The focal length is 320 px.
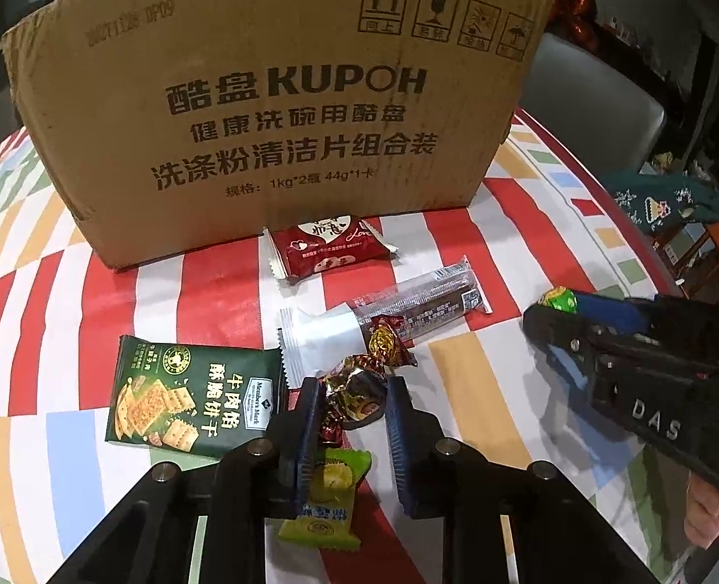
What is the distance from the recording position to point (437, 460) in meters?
0.071

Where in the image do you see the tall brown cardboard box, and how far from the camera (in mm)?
(272, 106), 105 mm

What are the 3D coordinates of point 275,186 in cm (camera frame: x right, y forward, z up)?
(-3.9, 14.1, 4.9)

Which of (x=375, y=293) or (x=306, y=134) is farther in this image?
(x=375, y=293)

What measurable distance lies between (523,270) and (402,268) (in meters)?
0.078

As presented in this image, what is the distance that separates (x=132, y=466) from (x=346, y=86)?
7.11 inches

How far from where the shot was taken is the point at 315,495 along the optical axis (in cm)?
9.4

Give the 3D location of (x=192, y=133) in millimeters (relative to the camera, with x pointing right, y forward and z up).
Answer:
(-64, 102, 63)

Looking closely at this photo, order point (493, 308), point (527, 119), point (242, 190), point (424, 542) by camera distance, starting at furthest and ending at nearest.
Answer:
point (527, 119), point (493, 308), point (242, 190), point (424, 542)

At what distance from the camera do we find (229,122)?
0.104 m

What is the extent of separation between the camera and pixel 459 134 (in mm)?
143

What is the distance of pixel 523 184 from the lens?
0.232 m

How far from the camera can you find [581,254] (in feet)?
0.649

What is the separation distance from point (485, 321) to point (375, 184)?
0.090 m

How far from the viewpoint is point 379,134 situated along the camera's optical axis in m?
0.132

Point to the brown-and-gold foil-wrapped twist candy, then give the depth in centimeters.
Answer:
(359,399), 11.0 centimeters

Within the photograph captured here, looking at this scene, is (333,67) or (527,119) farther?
(527,119)

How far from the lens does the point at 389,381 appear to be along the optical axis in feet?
0.364

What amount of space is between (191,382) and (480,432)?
124 millimetres
